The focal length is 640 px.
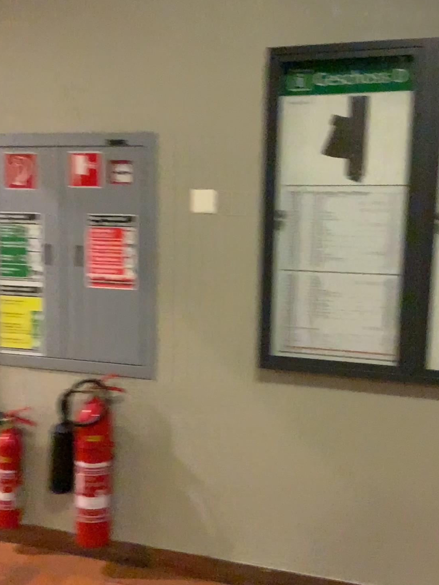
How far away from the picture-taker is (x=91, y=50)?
2472 mm

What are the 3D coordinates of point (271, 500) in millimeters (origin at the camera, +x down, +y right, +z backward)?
(789, 197, -2416)

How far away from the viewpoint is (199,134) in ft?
7.79

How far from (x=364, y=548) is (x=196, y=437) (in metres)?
0.74

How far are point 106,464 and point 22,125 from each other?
1412 millimetres

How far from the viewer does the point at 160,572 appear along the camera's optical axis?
2525 millimetres

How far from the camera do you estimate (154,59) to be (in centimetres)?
240

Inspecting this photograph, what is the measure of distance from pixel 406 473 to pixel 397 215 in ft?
2.99

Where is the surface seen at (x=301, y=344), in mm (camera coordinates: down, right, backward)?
(190, 299, -2331)

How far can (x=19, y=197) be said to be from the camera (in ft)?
8.69

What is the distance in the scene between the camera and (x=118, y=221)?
8.20 feet

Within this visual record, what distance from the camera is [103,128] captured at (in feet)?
8.08

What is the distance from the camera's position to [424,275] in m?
2.17

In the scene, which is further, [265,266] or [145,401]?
[145,401]

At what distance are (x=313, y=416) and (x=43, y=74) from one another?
1690 millimetres

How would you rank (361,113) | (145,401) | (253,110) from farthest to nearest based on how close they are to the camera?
(145,401) → (253,110) → (361,113)

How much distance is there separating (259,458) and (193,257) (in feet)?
2.64

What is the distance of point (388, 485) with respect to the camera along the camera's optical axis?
2.28 m

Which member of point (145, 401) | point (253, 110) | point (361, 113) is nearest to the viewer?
point (361, 113)

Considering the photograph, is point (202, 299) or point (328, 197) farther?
point (202, 299)

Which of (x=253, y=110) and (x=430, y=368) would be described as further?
(x=253, y=110)

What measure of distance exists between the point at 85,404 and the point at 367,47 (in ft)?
5.52

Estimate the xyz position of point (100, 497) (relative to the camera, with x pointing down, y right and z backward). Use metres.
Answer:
(0.83, -0.48, -2.59)
